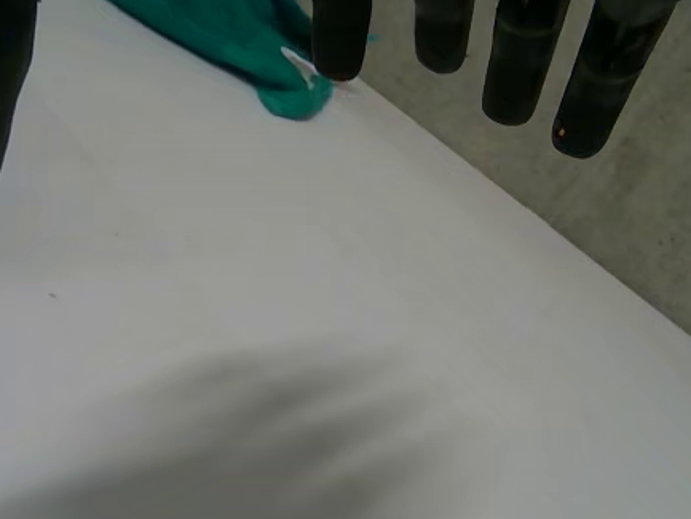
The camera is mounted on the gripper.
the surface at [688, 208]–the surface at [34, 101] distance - 60.4 cm
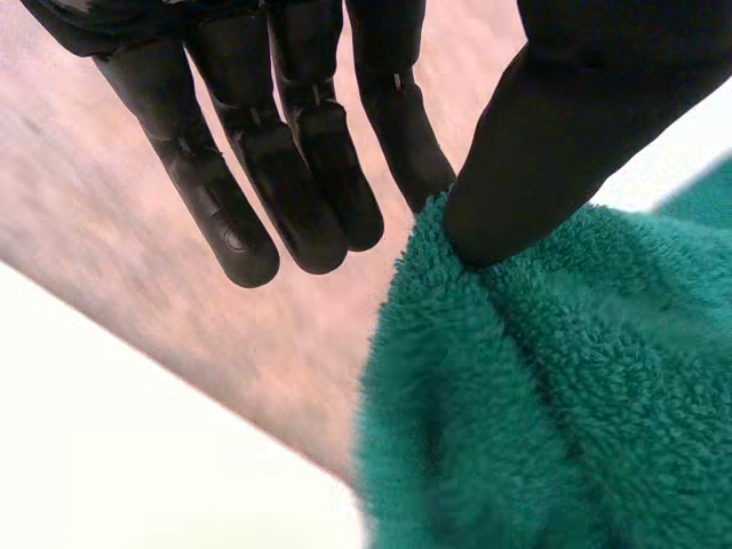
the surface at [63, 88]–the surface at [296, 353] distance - 34.3 cm
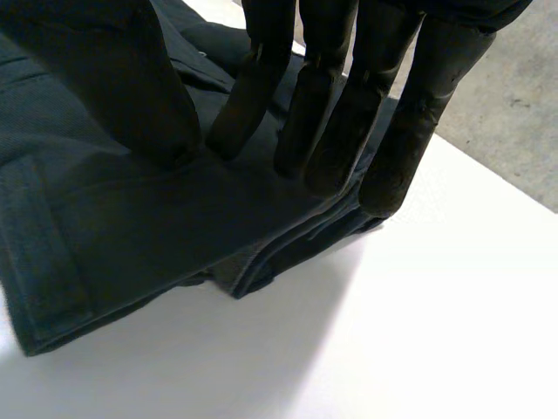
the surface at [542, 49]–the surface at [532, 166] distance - 18.0 cm
